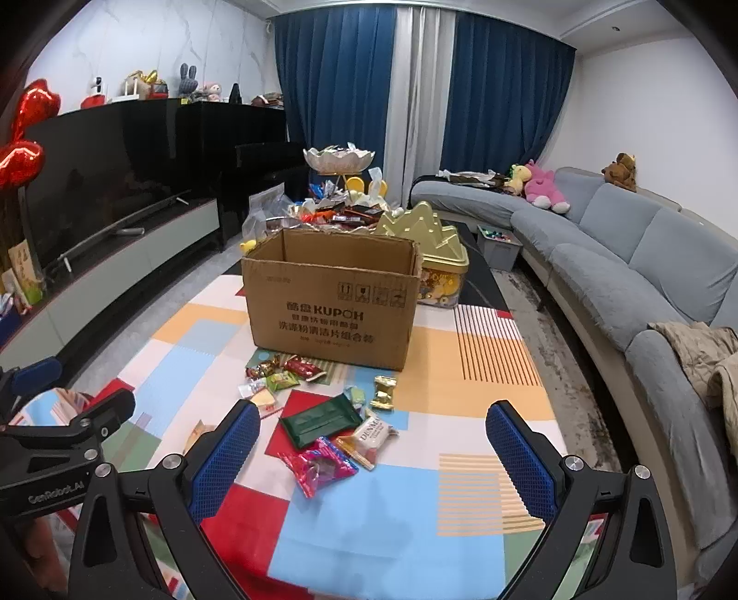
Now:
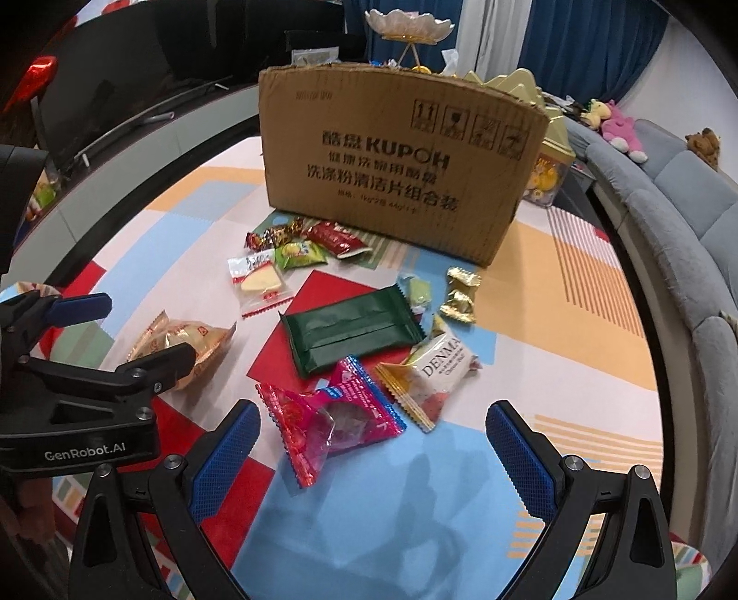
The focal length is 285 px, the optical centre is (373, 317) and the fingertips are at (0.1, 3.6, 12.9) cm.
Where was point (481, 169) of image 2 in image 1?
[382, 317]
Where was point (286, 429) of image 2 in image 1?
[295, 472]
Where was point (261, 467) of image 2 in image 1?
[280, 499]
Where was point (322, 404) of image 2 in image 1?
[310, 458]
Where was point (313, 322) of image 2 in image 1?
[298, 420]
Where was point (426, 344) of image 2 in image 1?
[362, 424]
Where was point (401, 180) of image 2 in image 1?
[338, 329]
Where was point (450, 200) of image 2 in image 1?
[368, 336]
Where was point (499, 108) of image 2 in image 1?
[386, 281]
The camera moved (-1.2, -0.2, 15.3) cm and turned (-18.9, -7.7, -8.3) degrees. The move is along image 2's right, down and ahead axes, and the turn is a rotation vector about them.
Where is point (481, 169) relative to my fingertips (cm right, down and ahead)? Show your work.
In image 1: (382, 317)
Lens distortion: too large to triangulate
Depth: about 17.6 cm
Right of the camera: about 7.8 cm
Down from the camera: about -10.8 cm
From the fingertips = (right, down, depth) - fingertips = (7.8, -10.8, 17.6) - (0.1, 3.6, 12.9) = (7.7, -14.4, 4.7) cm
Is that point where the fingertips would close? no
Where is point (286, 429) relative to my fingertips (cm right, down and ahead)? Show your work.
In image 1: (295, 472)
Lens distortion: too large to triangulate
Depth: about 12.4 cm
Right of the camera: about -4.2 cm
Down from the camera: about 5.3 cm
From the fingertips = (right, down, depth) - fingertips = (-4.2, 5.3, 12.4) - (0.1, 3.6, 12.9) = (-4.3, 1.7, -0.5) cm
Is that point where the fingertips would close? maybe
